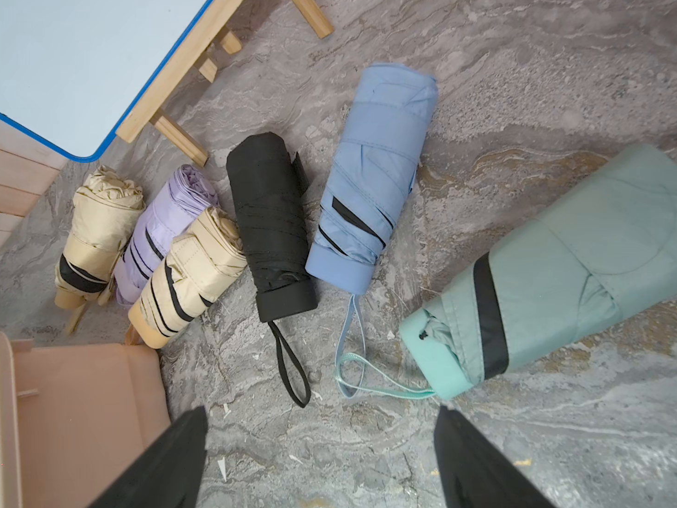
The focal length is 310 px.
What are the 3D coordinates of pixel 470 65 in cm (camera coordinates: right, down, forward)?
(10.1, -13.5, 24.1)

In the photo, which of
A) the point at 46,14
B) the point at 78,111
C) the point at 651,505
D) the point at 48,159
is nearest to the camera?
the point at 651,505

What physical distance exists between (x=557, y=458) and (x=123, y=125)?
407 millimetres

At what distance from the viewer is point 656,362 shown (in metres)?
0.18

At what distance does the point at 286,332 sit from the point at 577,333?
0.21 meters

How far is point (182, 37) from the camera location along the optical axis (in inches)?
9.83

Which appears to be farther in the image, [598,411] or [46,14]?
[46,14]

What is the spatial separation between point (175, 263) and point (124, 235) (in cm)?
13.5

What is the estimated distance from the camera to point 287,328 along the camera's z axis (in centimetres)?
28.0

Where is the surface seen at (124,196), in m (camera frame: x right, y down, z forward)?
(-0.249, -0.062, 0.346)

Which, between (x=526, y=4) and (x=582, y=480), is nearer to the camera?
(x=582, y=480)

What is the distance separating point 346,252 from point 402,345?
3.08 inches

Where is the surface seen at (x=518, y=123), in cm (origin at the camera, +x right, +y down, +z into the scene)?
(12.6, -8.6, 22.4)

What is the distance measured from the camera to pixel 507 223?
0.719 ft

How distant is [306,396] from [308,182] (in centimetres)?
17.5

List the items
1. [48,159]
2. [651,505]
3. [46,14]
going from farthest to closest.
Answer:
[48,159] > [46,14] > [651,505]

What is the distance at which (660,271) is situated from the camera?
15.9 cm

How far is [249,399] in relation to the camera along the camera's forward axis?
0.29m

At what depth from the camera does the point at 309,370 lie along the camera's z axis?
10.49 inches

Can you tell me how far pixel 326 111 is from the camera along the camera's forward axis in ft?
0.95

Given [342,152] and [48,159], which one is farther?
[48,159]

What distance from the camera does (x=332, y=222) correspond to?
237mm

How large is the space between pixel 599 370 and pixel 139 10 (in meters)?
0.40
